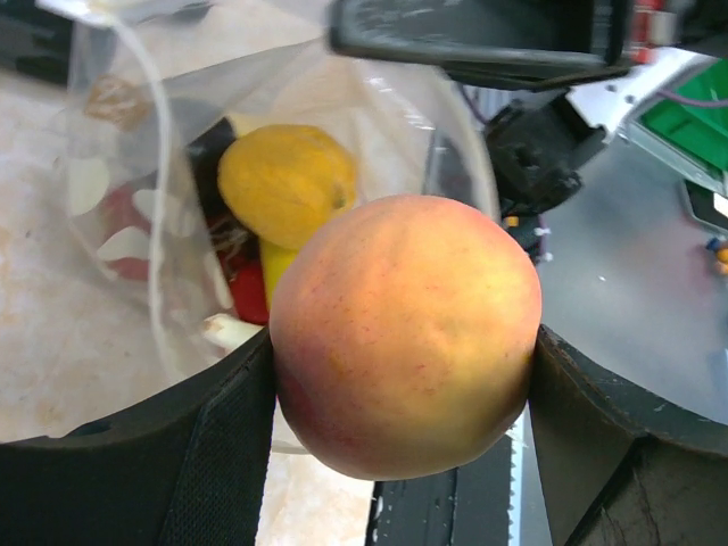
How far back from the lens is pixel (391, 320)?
11 cm
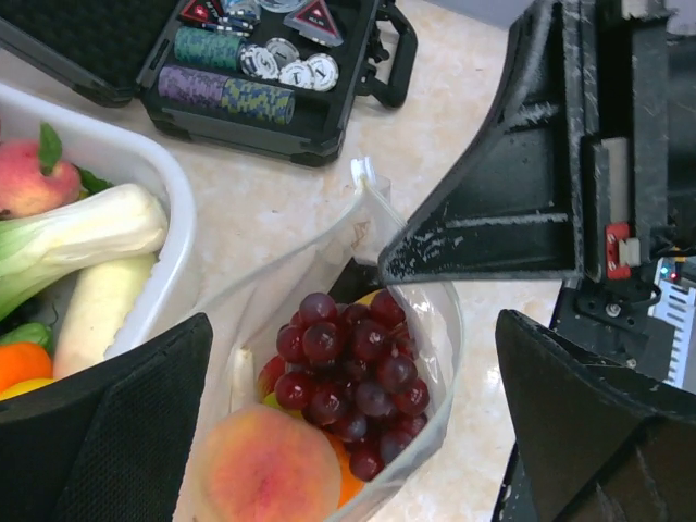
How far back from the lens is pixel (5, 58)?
56 cm
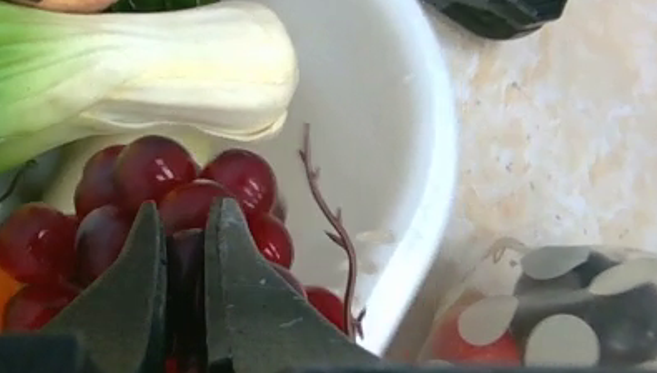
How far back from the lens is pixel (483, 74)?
45 cm
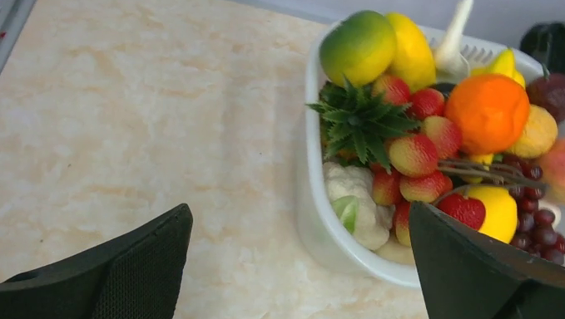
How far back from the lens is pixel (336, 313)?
40 cm
